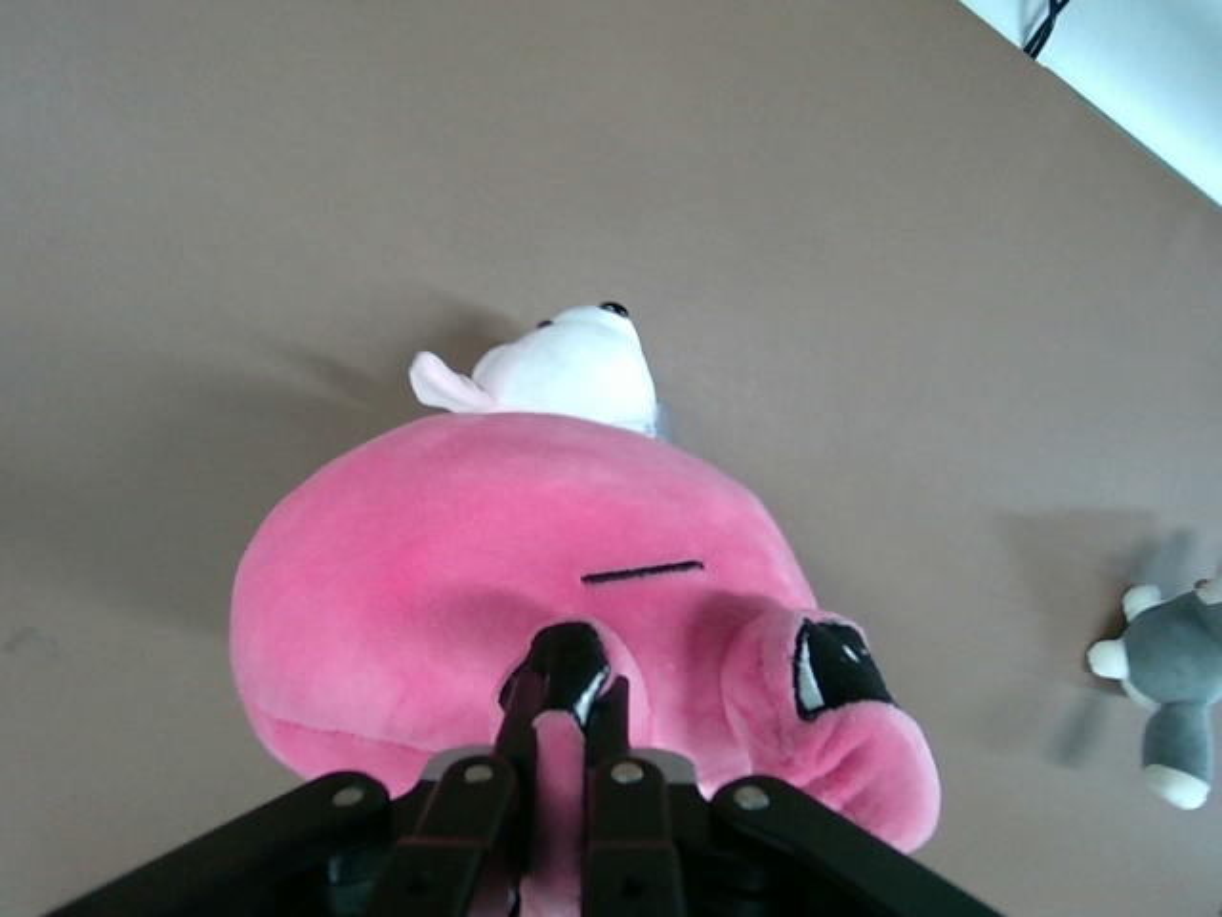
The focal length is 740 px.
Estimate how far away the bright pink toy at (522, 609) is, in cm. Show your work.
True span ≈ 16.2 cm
Endpoints: (237, 578), (866, 647)
Apparent span = √((866 - 237)² + (647 - 578)²) = 633 px
Distance = focal length × true span / apparent span = 740 × 16.2 / 633 = 18.9 cm
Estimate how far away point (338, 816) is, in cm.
10.6
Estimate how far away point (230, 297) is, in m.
0.444
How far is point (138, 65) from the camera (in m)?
0.411
